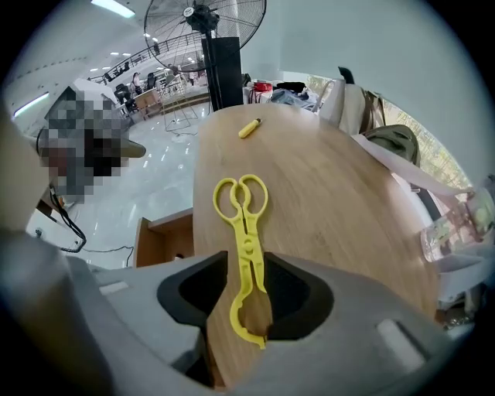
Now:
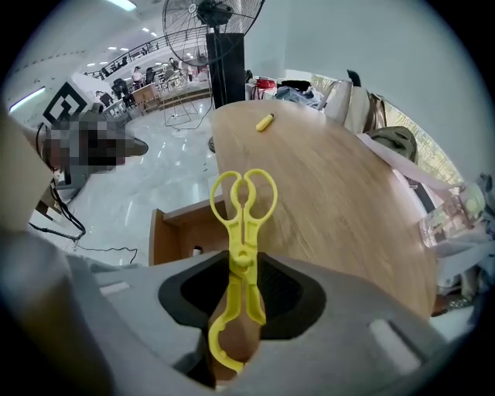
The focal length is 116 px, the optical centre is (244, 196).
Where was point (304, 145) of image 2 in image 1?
[289, 150]
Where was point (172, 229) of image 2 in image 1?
[157, 236]
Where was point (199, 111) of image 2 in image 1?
[200, 116]
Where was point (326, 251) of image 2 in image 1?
hidden
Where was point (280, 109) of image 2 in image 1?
[272, 113]
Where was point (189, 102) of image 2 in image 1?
[188, 107]
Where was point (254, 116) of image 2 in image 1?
[242, 121]
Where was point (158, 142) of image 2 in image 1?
[158, 147]
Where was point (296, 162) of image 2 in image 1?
[276, 170]
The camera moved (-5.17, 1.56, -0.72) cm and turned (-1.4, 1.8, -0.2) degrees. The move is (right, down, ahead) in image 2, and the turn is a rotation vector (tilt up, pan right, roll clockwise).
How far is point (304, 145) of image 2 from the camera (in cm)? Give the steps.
In image 1: (289, 150)
Lens distortion: too large to triangulate
Depth ~ 25.2 cm
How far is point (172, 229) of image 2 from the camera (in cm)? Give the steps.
In image 1: (157, 236)
Lens distortion: too large to triangulate
Depth ~ 24.3 cm
